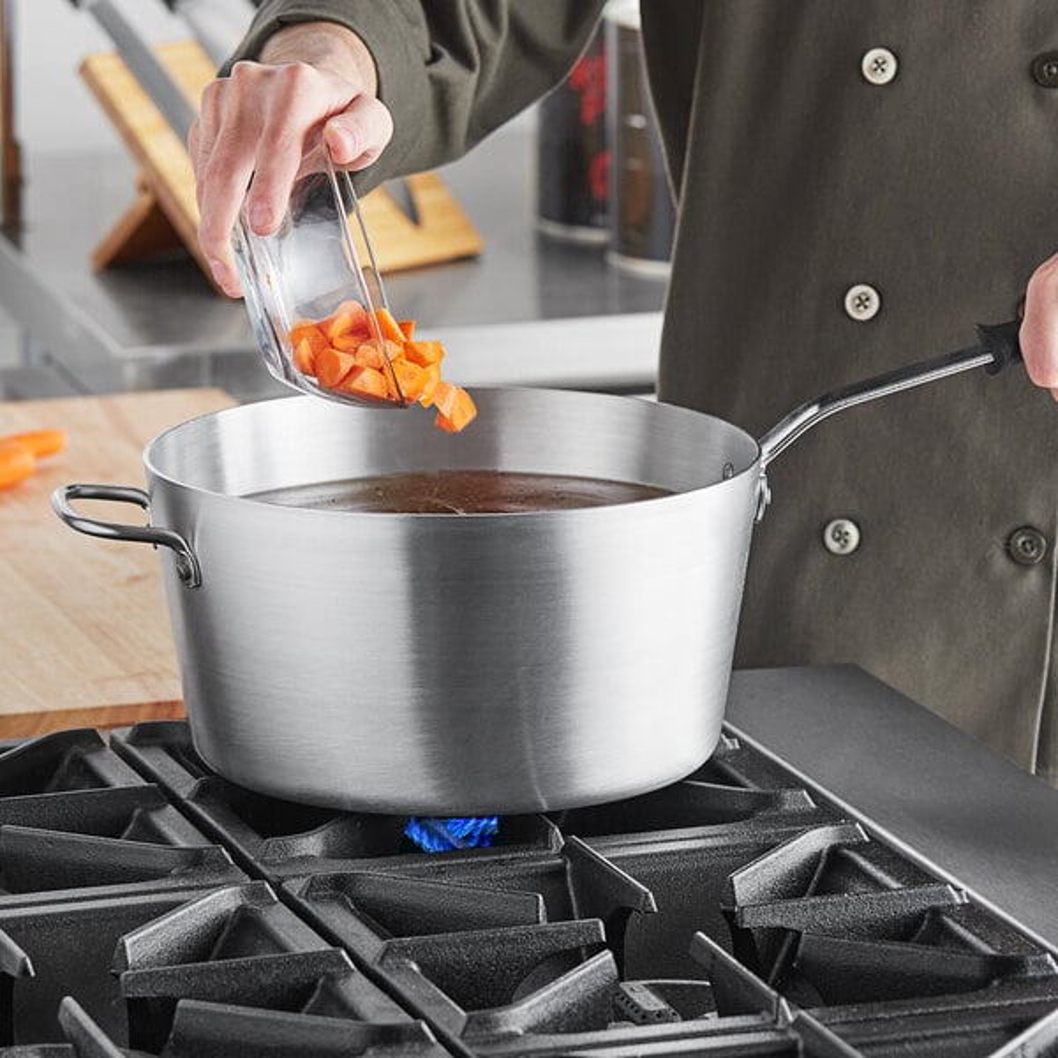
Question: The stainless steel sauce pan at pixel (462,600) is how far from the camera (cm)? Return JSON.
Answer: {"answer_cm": 120.5}

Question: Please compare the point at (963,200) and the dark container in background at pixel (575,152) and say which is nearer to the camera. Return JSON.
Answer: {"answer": "point at (963,200)"}

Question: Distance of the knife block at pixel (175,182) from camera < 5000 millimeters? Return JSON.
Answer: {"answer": true}

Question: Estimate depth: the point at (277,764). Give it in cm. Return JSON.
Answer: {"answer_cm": 125.6}

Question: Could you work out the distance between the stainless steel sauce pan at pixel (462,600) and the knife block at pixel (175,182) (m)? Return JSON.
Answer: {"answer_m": 1.472}

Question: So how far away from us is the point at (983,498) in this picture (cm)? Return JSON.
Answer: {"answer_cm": 168.5}

